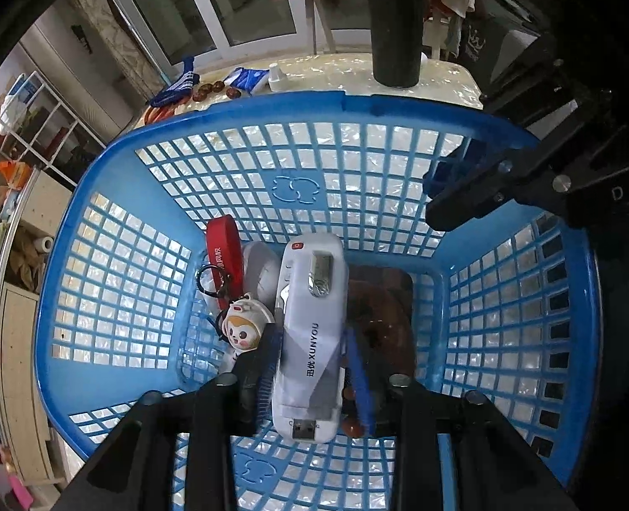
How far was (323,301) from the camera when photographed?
11.6cm

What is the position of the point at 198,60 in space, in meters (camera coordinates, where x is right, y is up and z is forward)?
(-0.817, 1.378, 1.285)

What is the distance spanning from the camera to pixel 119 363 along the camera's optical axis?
0.143 m

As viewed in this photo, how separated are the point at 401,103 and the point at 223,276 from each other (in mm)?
136

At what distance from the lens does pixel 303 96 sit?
0.079 meters

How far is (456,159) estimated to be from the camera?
0.288 feet

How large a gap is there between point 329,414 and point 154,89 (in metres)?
1.969

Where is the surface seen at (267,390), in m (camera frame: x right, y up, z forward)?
(-0.016, -0.046, 0.079)

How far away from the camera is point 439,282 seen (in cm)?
17.5

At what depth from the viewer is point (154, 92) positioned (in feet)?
4.023

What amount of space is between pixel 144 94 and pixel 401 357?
77.92 inches

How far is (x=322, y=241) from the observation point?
0.136 metres

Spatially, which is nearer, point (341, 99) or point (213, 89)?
point (341, 99)

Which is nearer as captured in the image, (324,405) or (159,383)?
(324,405)

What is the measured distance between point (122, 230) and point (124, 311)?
0.202 ft

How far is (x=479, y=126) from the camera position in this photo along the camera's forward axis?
0.070m

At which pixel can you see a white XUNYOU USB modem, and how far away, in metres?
[311, 323], 0.114 metres

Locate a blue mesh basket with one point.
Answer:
(113, 256)

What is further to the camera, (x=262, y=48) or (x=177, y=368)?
(x=262, y=48)
